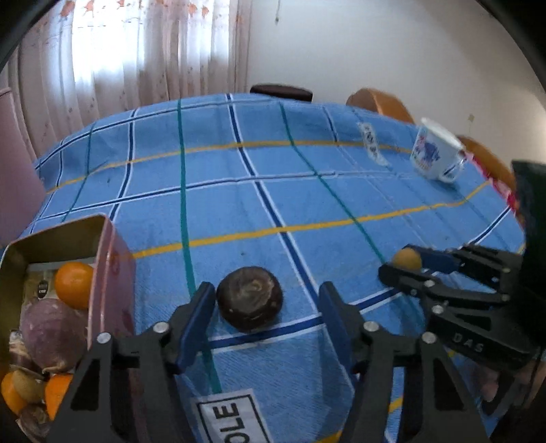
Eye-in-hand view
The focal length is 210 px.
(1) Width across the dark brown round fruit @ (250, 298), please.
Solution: 3.7 cm
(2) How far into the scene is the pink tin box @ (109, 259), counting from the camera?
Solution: 9.8 cm
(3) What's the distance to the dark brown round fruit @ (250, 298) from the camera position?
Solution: 11.0 cm
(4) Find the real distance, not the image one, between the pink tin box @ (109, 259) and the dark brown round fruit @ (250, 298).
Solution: 8.8 cm
